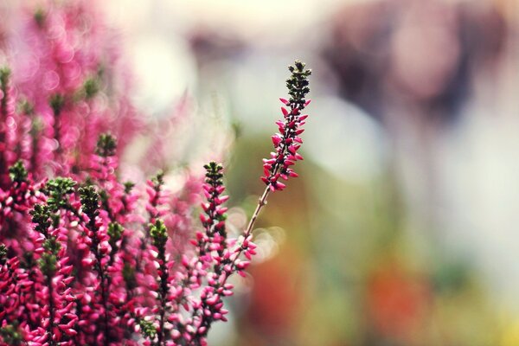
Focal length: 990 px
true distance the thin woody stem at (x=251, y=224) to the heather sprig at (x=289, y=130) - 0.035 metres
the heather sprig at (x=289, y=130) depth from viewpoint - 0.328 metres
